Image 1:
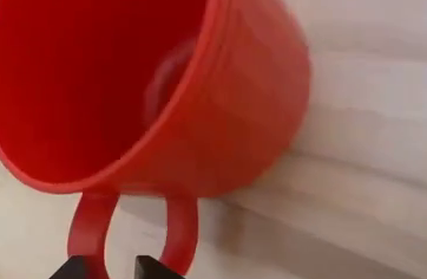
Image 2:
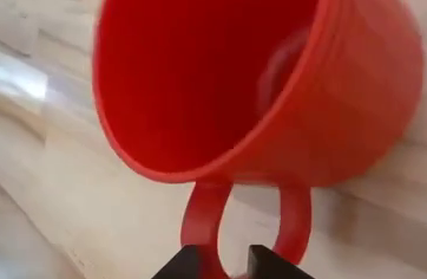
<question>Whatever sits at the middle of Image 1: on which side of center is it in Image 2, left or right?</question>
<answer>right</answer>
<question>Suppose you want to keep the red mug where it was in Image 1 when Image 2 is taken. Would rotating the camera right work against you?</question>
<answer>no</answer>
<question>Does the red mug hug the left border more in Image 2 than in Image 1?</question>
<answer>no</answer>
